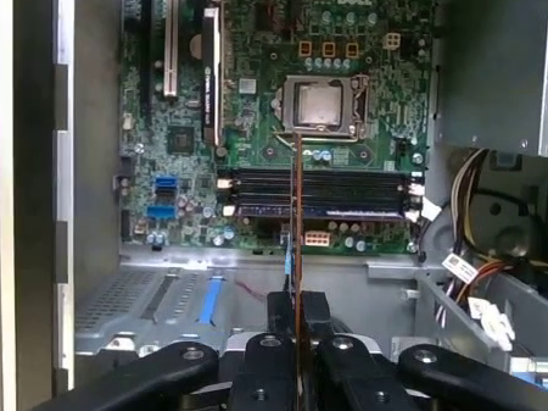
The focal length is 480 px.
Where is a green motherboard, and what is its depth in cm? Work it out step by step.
Location: (326, 44)
Edges: (120, 92), (427, 103)
Size in pixels = √((427 - 120)² + (103 - 92)²) = 307 px
Actual size ≈ 24.4 cm
Depth = focal length × actual size / size in pixels = 480 × 24.4 / 307 = 38.1 cm
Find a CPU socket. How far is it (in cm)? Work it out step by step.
Location: (313, 105)
Edges: (273, 102), (365, 107)
Size in pixels = √((365 - 273)² + (107 - 102)²) = 92 px
Actual size ≈ 7.3 cm
Depth = focal length × actual size / size in pixels = 480 × 7.3 / 92 = 38.1 cm
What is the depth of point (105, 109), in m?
0.354
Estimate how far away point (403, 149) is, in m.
0.376
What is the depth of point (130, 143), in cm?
38.6
